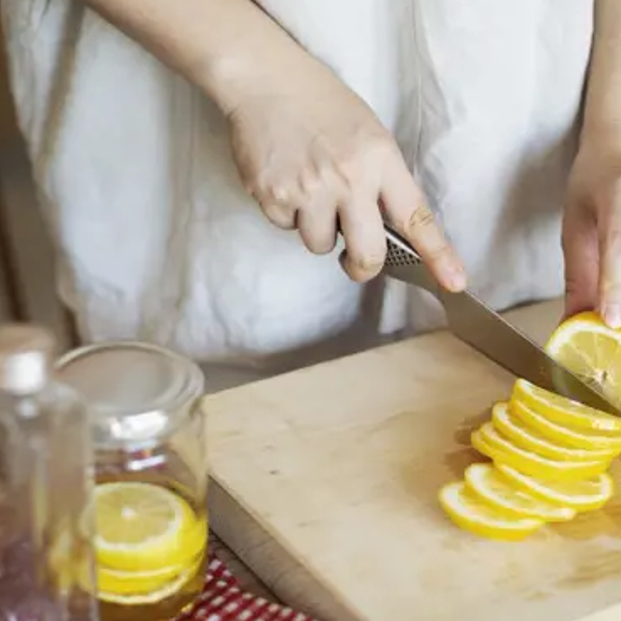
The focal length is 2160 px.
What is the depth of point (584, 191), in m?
1.23
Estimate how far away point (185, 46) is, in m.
1.15
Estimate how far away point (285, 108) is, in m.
1.15
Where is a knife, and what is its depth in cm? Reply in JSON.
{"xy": [495, 332], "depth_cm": 116.8}
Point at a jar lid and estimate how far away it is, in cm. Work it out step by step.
Location: (132, 389)
Opposite edges: (58, 372), (194, 401)
Apparent size = √((194 − 58)² + (401 − 372)²) = 139 px
Real size ≈ 6.3 cm
Distance = focal length × real size ÷ apparent size = 2160 × 6.3 ÷ 139 = 97.9 cm
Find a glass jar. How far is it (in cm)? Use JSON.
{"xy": [145, 477], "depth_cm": 101.5}
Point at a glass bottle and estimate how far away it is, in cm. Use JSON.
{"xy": [26, 517], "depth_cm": 95.2}
